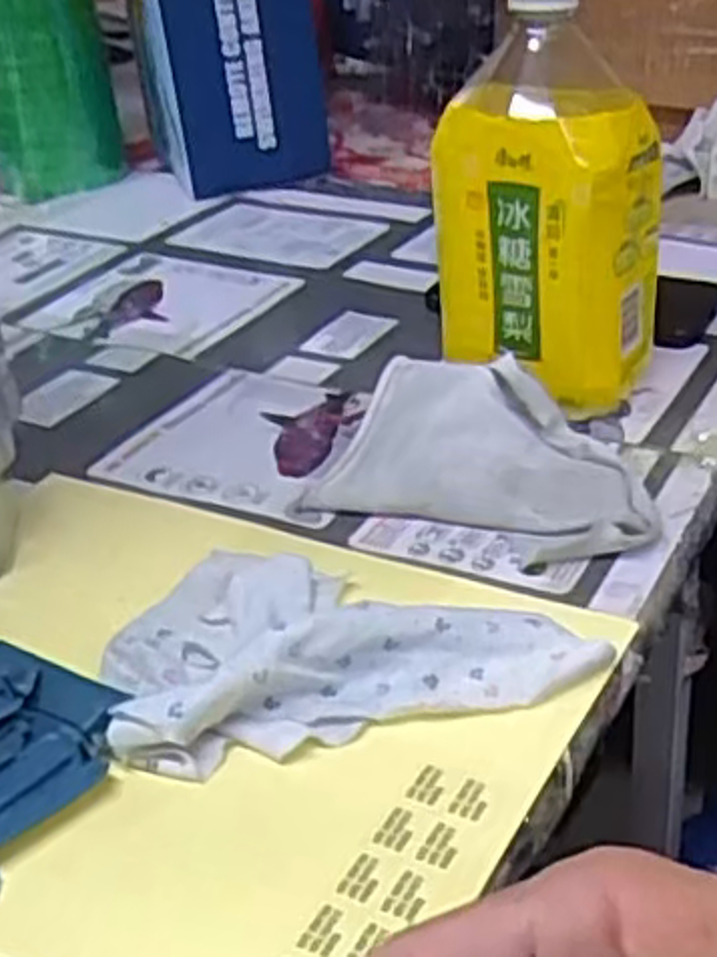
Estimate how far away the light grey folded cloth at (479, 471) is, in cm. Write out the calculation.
Edge pixels: (343, 446), (661, 526)
Actual size ~ 14.2 cm
Apparent size = sqrt((661 - 343)**2 + (526 - 446)**2) = 328 px
Focal length ~ 1190 px
Distance = focal length * actual size / apparent size = 1190 * 14.2 / 328 = 51.5 cm
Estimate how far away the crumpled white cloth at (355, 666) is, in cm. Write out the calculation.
Edge pixels: (112, 757), (614, 646)
Actual size ~ 18.7 cm
Apparent size = sqrt((614 - 112)**2 + (757 - 646)**2) = 514 px
Distance = focal length * actual size / apparent size = 1190 * 18.7 / 514 = 43.3 cm
